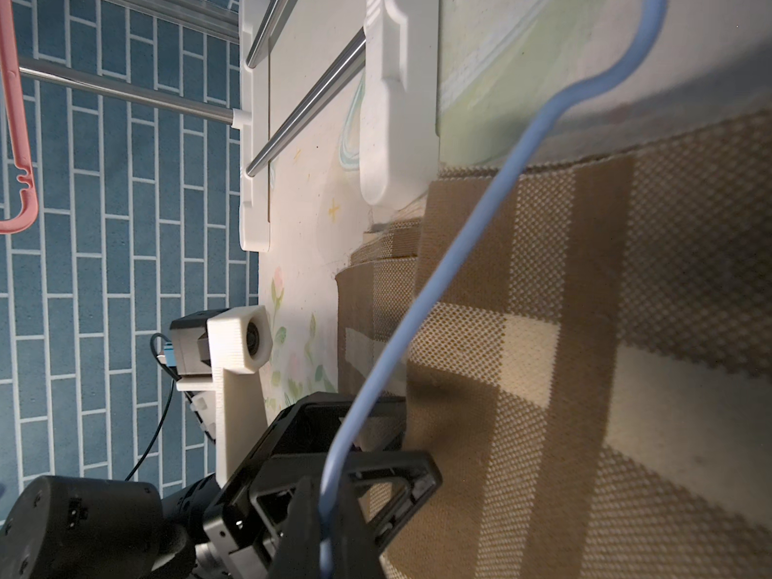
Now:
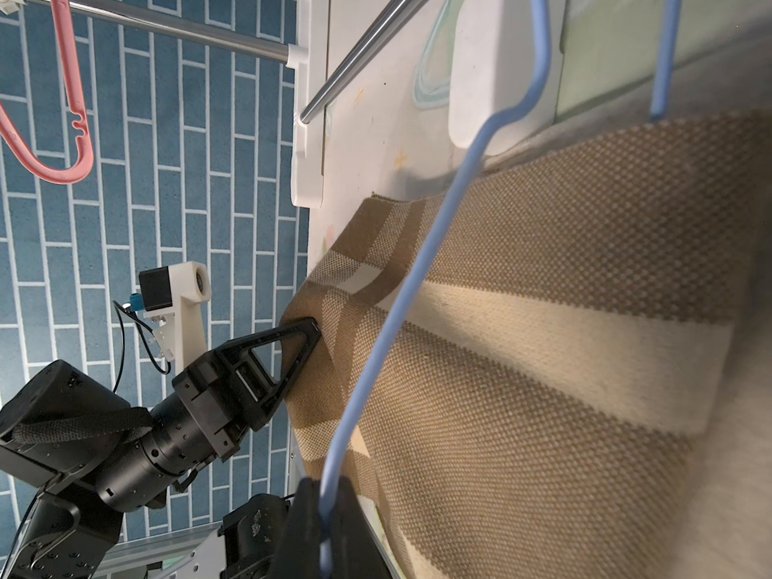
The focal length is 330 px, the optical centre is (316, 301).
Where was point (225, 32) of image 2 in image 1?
[171, 97]
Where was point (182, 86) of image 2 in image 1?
[131, 141]
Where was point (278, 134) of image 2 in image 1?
[227, 184]
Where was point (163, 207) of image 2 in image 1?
[111, 255]
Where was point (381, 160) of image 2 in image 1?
[317, 210]
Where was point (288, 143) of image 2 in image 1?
[236, 193]
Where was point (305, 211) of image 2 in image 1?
[254, 255]
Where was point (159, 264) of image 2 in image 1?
[105, 311]
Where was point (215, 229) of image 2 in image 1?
[165, 274]
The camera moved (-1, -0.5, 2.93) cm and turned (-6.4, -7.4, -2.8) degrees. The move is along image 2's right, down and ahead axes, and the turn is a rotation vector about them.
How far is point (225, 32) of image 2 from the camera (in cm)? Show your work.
Same point in image 1: (171, 97)
Lens distortion: small, but non-square pixels can throw off triangulation
Depth by eye: about 43.7 cm
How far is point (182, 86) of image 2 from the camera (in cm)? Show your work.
Same point in image 1: (131, 141)
Lens distortion: small, but non-square pixels can throw off triangulation
Depth by eye: about 53.3 cm
